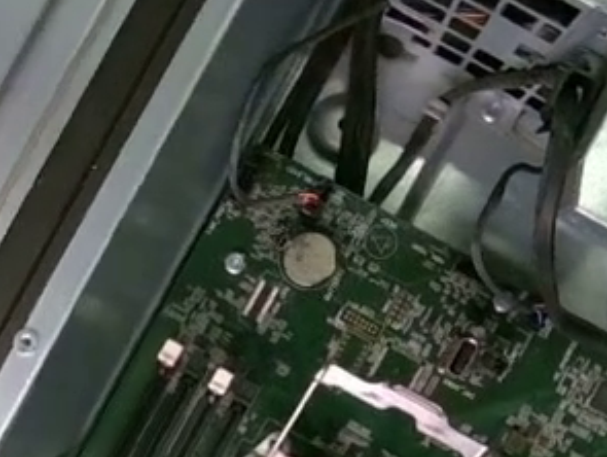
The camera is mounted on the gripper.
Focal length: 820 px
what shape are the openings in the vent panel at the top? They're rectangular slots laid out in a grid.
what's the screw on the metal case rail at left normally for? It's normally used to fasten parts together.
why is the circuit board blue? it's not, the board is green
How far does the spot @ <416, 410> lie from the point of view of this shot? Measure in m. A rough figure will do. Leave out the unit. 0.25
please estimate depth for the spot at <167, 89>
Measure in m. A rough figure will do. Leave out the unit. 0.16
